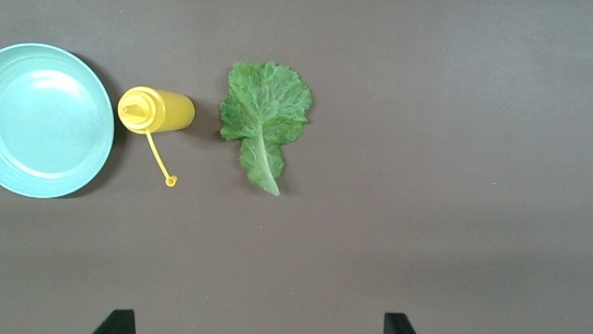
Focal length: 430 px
- In a pixel editor, which arrow, right or left, would you hold to drag a marker placed on the yellow bottle seen at (x=157, y=110) over to the green lettuce leaf?
= right
- From the camera's view, which of the two is not the leftmost: the green lettuce leaf or the yellow bottle seen at (x=157, y=110)?
= the green lettuce leaf
